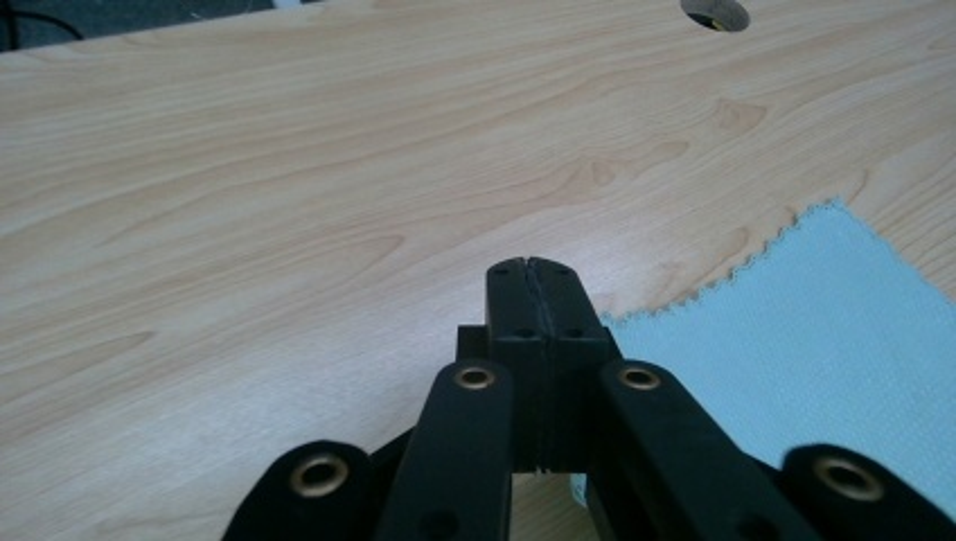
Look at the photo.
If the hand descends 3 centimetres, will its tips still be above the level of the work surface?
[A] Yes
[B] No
[A]
